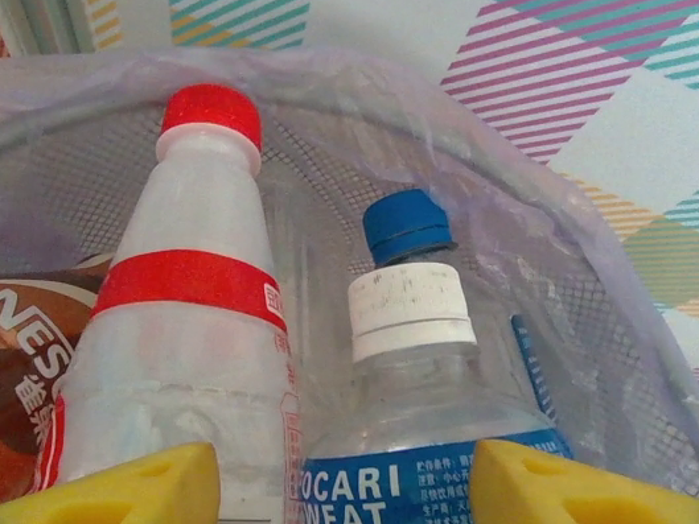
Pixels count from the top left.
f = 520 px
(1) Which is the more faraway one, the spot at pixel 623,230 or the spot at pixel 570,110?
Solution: The spot at pixel 623,230
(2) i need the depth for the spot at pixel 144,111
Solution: 16.1 cm
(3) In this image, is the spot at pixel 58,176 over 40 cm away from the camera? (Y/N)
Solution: N
